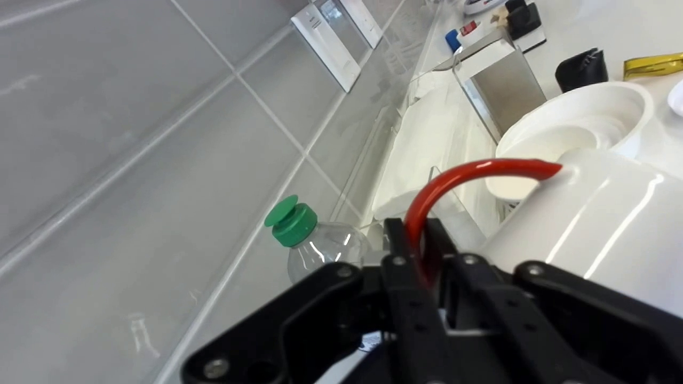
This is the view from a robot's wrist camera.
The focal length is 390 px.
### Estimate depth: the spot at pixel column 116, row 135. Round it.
27 centimetres

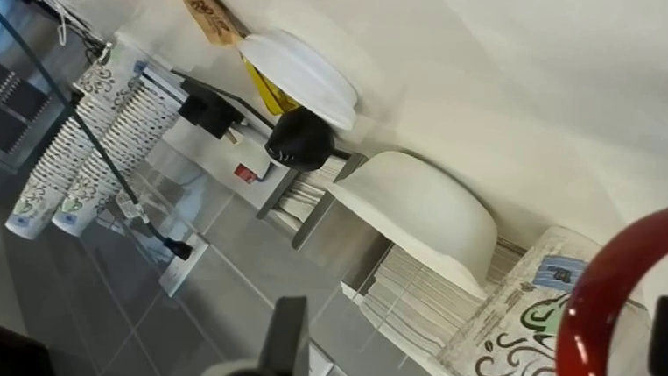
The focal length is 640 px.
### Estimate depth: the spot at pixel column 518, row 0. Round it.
19 centimetres

